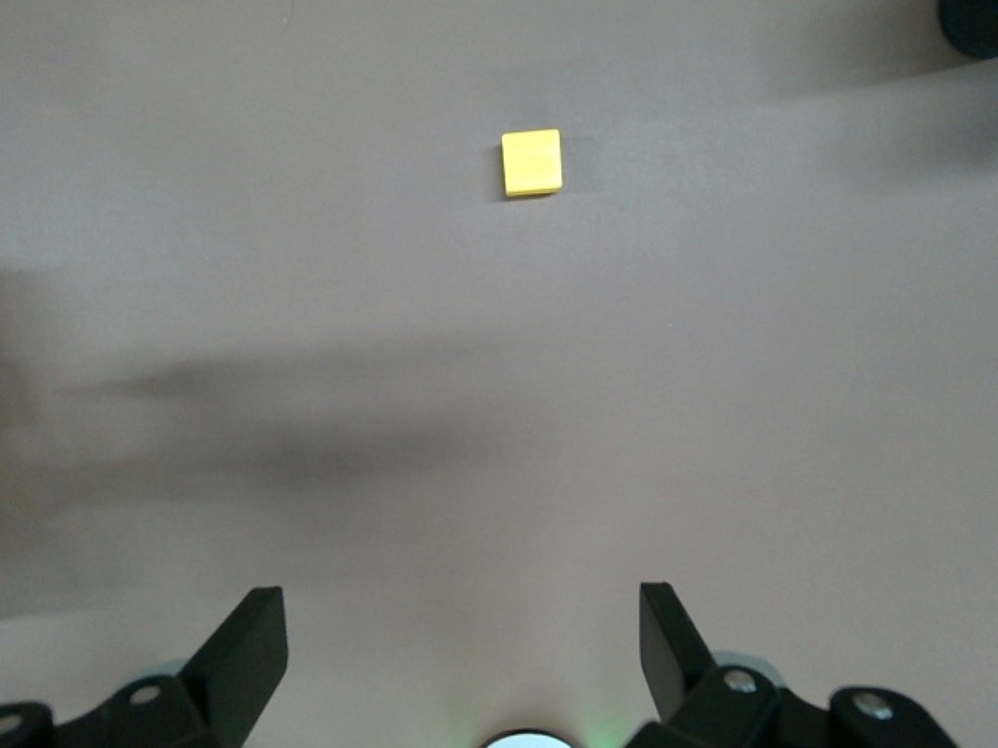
Question: I'm about to grab the yellow block. How wide is it, in centimetres? Tell me briefly.
Answer: It measures about 4.8 centimetres.

